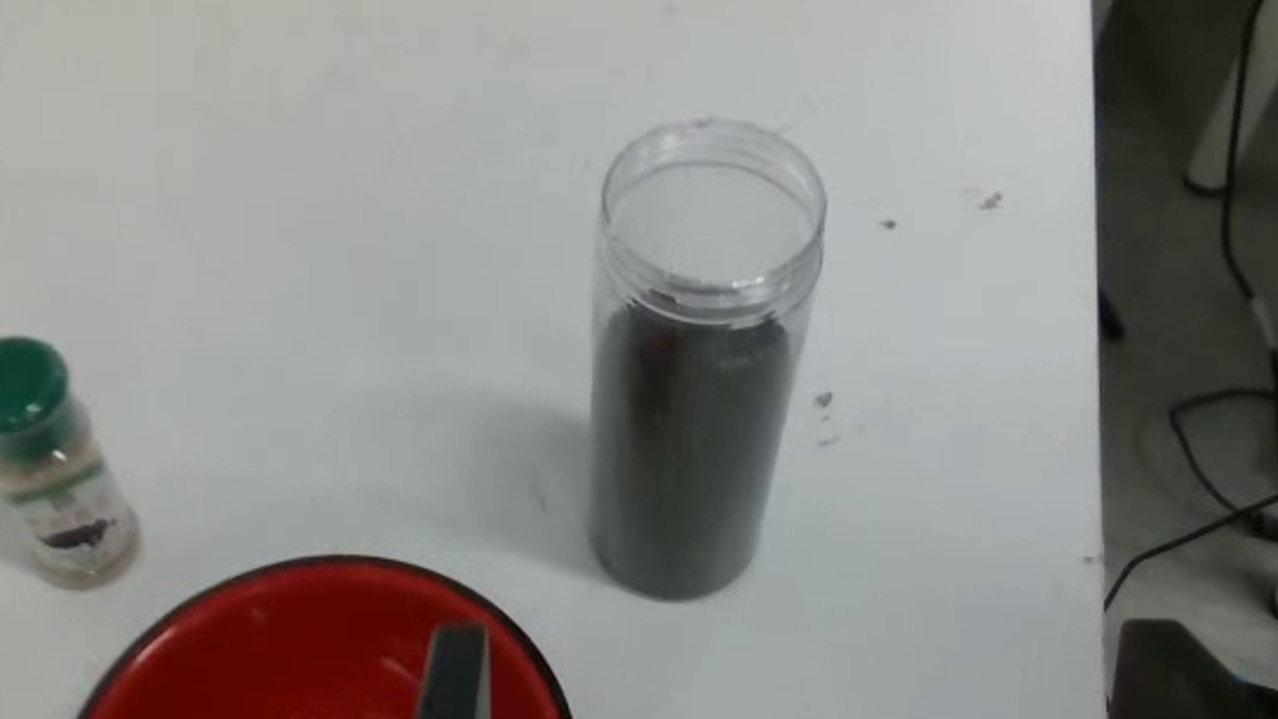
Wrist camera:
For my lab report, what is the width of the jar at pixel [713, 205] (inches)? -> 2.3 inches.
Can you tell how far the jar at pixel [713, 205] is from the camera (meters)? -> 0.394 meters.
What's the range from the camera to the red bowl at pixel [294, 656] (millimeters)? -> 468 millimeters.
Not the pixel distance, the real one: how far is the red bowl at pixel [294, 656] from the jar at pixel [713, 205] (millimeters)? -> 201 millimeters.
